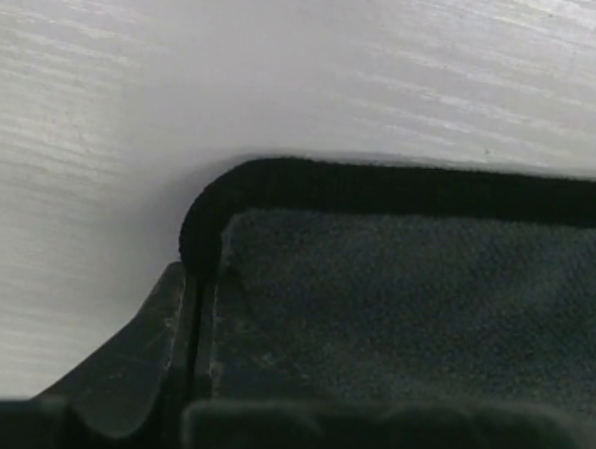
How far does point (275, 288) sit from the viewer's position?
153 mm

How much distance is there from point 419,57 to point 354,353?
0.229 ft

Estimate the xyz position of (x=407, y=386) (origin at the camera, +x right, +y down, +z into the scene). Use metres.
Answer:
(0.026, 0.039, 0.167)

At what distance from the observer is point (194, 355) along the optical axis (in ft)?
0.304

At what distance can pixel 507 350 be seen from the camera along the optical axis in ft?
0.539

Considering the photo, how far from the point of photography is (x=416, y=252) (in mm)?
151

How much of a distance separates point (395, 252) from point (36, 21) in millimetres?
88

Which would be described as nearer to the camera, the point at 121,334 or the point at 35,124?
the point at 121,334

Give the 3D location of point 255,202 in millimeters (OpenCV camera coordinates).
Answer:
(-9, -5, 143)

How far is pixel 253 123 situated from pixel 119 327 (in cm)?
5.7

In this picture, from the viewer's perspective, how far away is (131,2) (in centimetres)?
12.3

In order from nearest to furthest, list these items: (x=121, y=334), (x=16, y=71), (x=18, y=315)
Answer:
(x=121, y=334) < (x=16, y=71) < (x=18, y=315)

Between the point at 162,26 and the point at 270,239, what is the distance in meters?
0.051

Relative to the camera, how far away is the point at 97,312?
15.0 centimetres

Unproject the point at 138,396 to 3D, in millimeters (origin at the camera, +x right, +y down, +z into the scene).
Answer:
(-18, 20, 76)

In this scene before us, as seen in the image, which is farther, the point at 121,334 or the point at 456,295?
the point at 456,295

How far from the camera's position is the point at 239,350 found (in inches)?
3.69

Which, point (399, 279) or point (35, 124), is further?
point (399, 279)

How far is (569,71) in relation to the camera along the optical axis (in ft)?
0.455

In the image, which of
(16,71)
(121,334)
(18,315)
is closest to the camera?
(121,334)

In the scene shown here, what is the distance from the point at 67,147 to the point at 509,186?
9.3 centimetres

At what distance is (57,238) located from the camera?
141 mm
